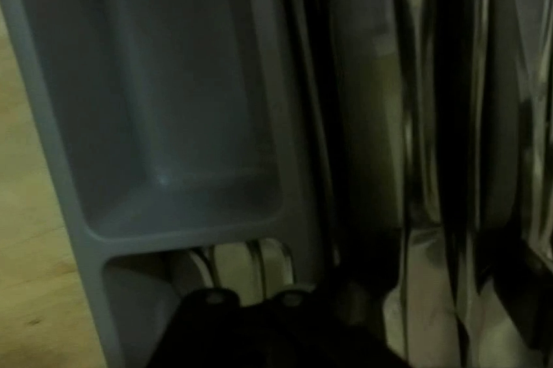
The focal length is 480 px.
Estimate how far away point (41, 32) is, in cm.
13.2
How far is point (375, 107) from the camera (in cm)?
14.0
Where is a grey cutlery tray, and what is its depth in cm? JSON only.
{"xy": [155, 60], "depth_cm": 16.9}
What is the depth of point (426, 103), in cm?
14.0
